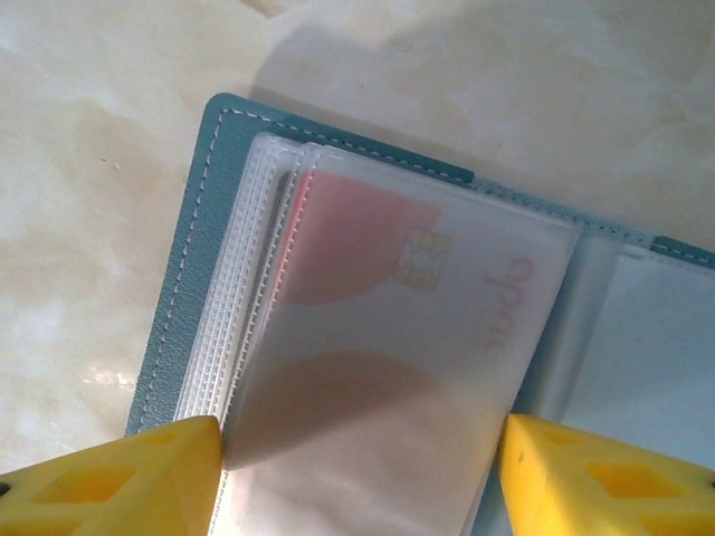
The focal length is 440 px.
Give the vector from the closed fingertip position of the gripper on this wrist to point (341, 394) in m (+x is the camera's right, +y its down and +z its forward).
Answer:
(-0.004, -0.011, -0.004)

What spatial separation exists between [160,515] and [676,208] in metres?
0.12

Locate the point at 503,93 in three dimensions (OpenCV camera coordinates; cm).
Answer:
(3.2, -4.0, 9.7)

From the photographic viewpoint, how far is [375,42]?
0.316 feet

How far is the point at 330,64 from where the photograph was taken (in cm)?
9.7

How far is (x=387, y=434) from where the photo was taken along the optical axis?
0.09 m

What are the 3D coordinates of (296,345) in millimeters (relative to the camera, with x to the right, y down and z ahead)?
(-12, 15, 88)

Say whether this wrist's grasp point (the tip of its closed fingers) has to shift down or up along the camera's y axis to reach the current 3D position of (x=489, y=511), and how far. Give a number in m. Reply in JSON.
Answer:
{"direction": "down", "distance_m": 0.019}

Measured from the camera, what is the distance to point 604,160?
0.323ft

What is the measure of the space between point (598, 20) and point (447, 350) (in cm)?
7.9

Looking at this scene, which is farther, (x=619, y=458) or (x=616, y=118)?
(x=616, y=118)

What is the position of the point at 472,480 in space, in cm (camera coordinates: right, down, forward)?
(2.4, 4.3, 9.0)

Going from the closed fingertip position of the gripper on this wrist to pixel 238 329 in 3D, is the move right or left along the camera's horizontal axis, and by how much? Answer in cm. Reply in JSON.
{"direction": "left", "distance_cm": 2.7}

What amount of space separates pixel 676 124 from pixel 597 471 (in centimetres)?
7.8

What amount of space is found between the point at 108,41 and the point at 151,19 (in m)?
0.01

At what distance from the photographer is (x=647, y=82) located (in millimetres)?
96

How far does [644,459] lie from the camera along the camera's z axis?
0.07 metres

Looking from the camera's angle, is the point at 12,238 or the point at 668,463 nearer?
the point at 668,463

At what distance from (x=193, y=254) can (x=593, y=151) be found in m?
0.09

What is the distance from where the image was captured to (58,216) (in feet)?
0.33

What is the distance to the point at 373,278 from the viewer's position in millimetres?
87

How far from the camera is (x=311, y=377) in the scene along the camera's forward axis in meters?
0.09

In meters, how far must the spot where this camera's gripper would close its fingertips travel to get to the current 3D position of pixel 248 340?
0.03

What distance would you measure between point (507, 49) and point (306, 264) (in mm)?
65

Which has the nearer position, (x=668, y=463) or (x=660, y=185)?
(x=668, y=463)
